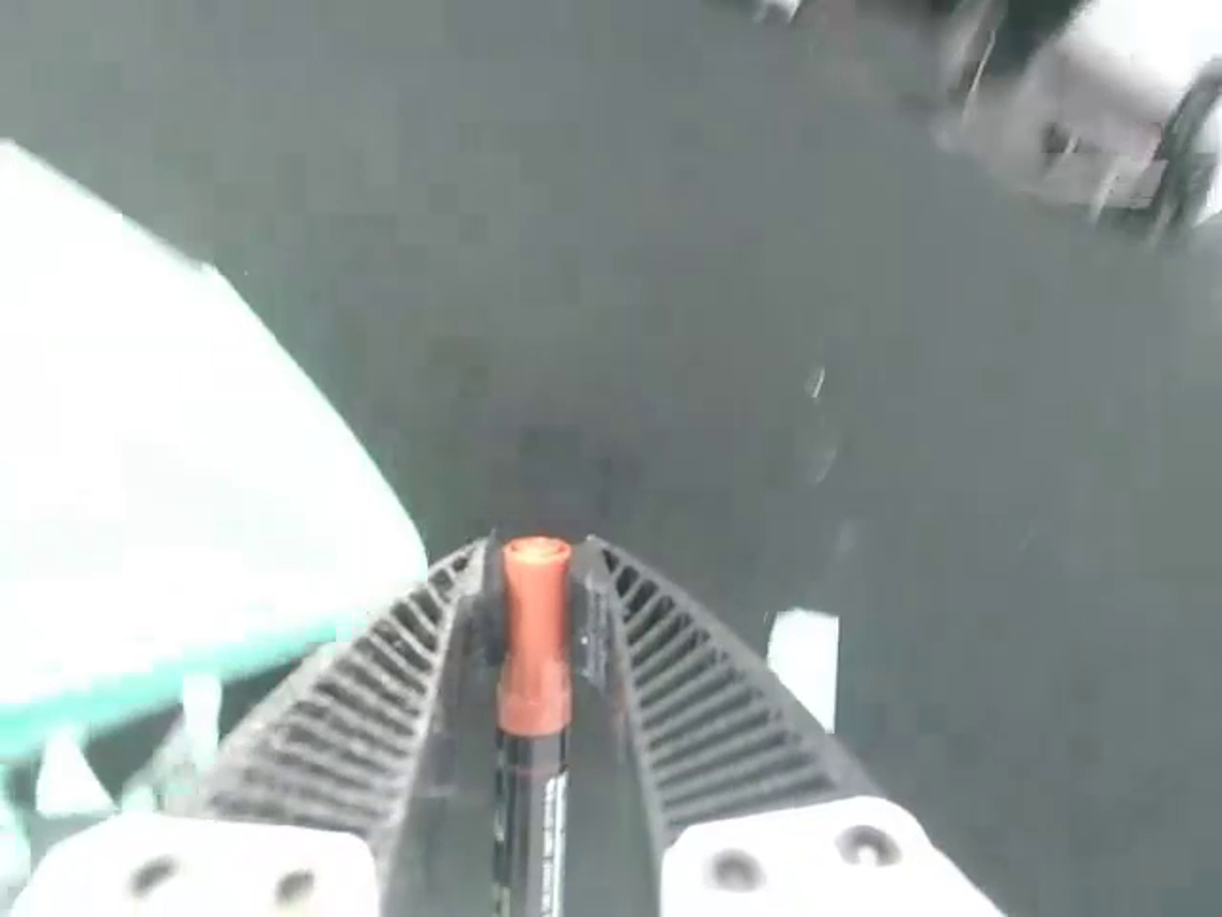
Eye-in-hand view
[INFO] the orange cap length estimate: 0.031 m
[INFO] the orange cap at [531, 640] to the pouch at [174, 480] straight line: 0.178 m
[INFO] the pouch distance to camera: 0.265 m
